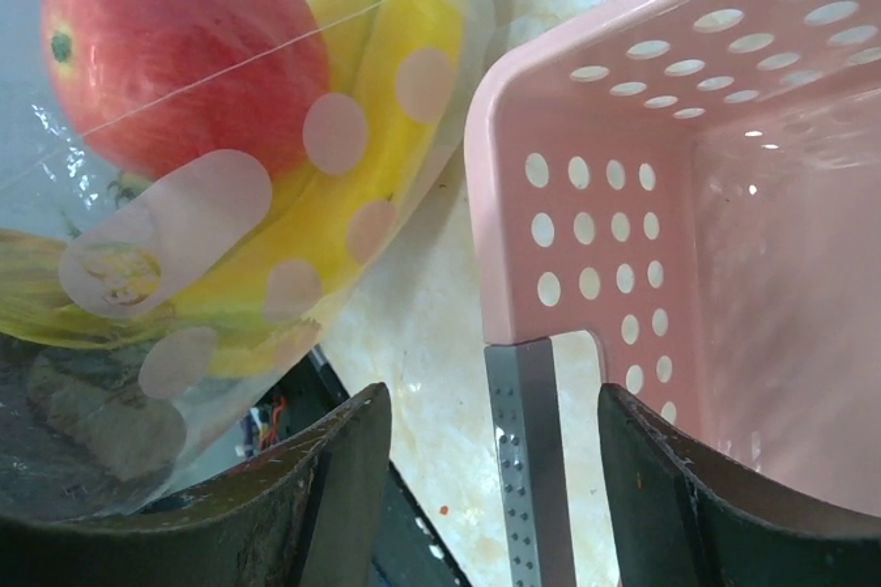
<question>In the left-right direction, how far is the red round fruit @ (192,77) from the fingers?</question>
<answer>84 mm left</answer>
<question>how far in front of the tool tip is the red round fruit @ (192,77), along the approach</question>
<answer>70 mm</answer>
